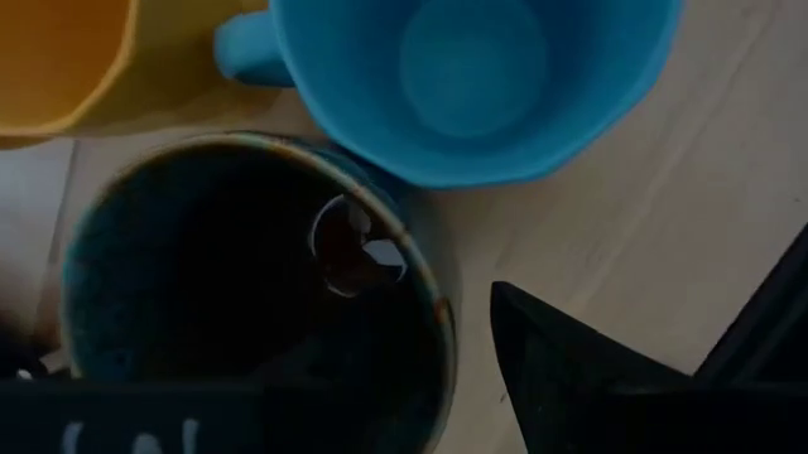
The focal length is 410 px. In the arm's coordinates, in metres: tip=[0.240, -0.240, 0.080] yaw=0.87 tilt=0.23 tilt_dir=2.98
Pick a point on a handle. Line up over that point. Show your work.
Handle: pixel (248, 56)
Spot straight below the gripper: (450, 241)
Gap right in the picture ≈ -0.055 m
Gap up in the picture ≈ 0.067 m
Picture right, in the arm's axes = (cos(yaw), sin(yaw)) = (cos(0.87), sin(0.87)) = (0.645, 0.764)
Picture up, in the arm's axes = (-sin(yaw), cos(yaw)) = (-0.764, 0.645)
Move = gap right × picture right + gap up × picture up = -0.055 × (0.645, 0.764) + 0.067 × (-0.764, 0.645) = (-0.087, 0.001) m
Target = tip + move = (0.240, -0.240) + (-0.087, 0.001) = (0.153, -0.239) m
Distance to move = √((-0.087)² + 0.001²) = 0.087 m
Lined up before the move (within 0.02 m)? 0.087 ≥ 0.02, so no
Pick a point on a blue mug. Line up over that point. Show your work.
Blue mug: pixel (463, 88)
Spot straight below the gripper: (450, 241)
Gap right in the picture ≈ 0.006 m
Gap up in the picture ≈ 0.070 m
Picture right, in the arm's axes = (cos(yaw), sin(yaw)) = (cos(0.87), sin(0.87)) = (0.645, 0.764)
Picture up, in the arm's axes = (-sin(yaw), cos(yaw)) = (-0.764, 0.645)
Move = gap right × picture right + gap up × picture up = 0.006 × (0.645, 0.764) + 0.070 × (-0.764, 0.645) = (-0.050, 0.050) m
Target = tip + move = (0.240, -0.240) + (-0.050, 0.050) = (0.190, -0.190) m
Distance to move = √((-0.050)² + 0.050²) = 0.071 m
Lined up before the move (within 0.02 m)? 0.071 ≥ 0.02, so no
